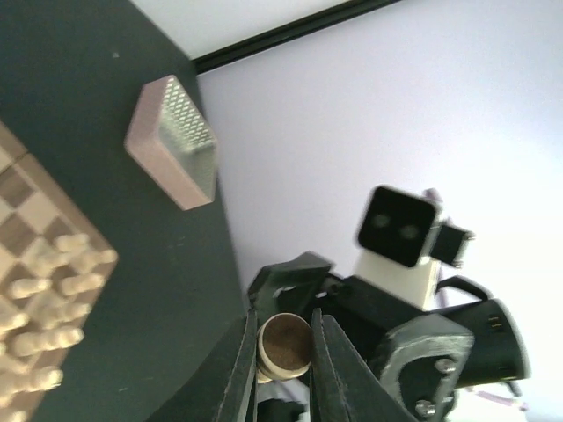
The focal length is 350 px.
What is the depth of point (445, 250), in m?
0.20
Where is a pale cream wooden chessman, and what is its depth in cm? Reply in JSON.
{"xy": [63, 338], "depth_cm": 25.4}
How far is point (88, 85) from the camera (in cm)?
45.2
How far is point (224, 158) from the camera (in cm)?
86.7
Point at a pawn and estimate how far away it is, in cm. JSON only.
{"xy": [24, 287], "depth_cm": 27.0}
